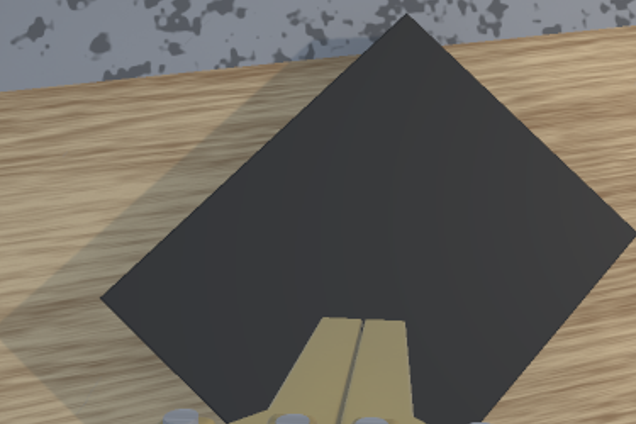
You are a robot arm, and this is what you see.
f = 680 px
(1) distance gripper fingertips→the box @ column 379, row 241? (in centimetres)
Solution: 8.0
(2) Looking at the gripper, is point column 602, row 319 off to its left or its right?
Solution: right
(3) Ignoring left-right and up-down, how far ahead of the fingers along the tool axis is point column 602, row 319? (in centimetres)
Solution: 10.4
